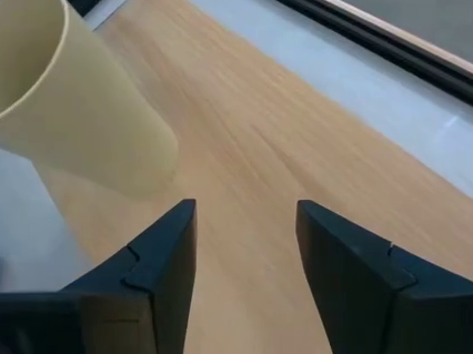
Would the gripper still be short of the mug at pixel [34, 91] after advancing 3 centimeters in the direction it points? Return JSON.
Answer:
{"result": true}
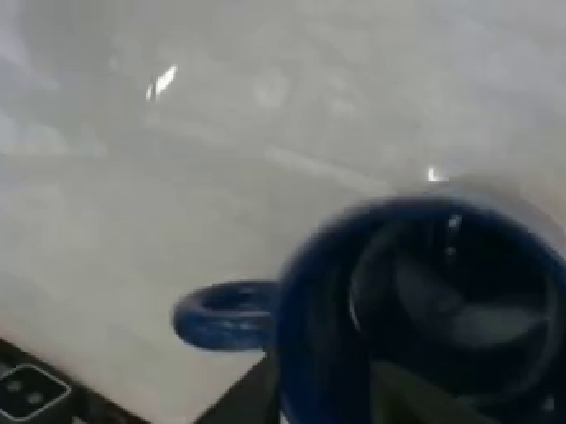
Would the gripper still be short of the dark blue mug after advancing 20 centimeters in the direction it points? Return JSON.
Answer:
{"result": false}
